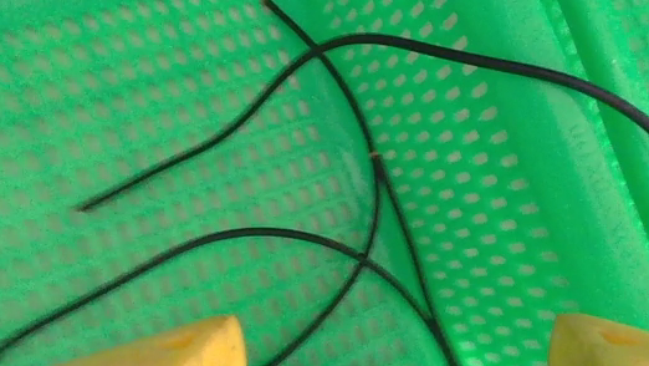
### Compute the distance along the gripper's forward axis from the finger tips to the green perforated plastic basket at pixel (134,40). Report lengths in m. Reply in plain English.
Along the gripper's pointing direction, the green perforated plastic basket at pixel (134,40) lies ahead of the fingertips by 0.120 m.

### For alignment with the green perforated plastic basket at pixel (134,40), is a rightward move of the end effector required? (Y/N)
N

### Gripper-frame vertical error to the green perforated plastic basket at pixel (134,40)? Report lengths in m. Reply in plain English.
For the arm to point straight at the green perforated plastic basket at pixel (134,40), its up/down shift in the gripper's frame is 0.032 m up.

